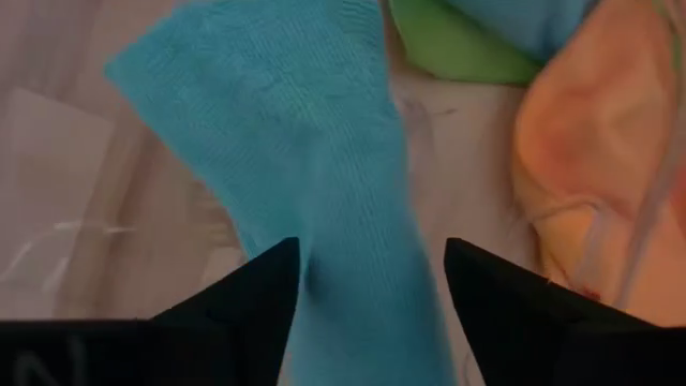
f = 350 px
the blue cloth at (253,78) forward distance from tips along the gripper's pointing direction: 2.6cm.
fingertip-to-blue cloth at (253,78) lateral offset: 4.1cm to the left.
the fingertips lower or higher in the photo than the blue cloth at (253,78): Lower.
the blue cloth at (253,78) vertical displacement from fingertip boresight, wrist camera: 5.3cm up.
